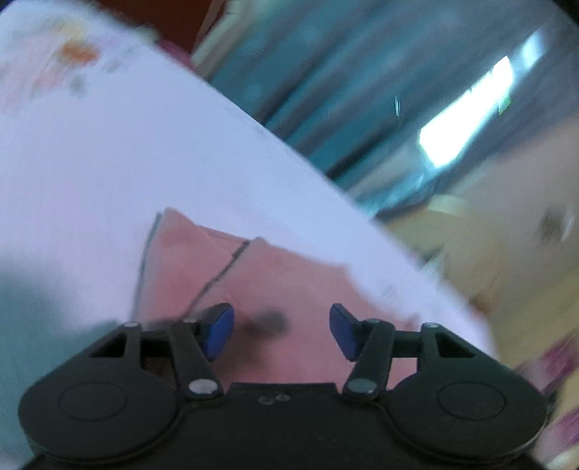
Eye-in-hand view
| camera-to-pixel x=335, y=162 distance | 1.236 metres |
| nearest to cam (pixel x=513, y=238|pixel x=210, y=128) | pixel x=210, y=128 |
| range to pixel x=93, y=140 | 0.130 metres |
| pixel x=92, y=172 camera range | 0.121 metres |
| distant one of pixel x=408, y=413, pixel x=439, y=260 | pixel x=439, y=260 |
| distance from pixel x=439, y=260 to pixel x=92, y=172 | 1.828 metres |
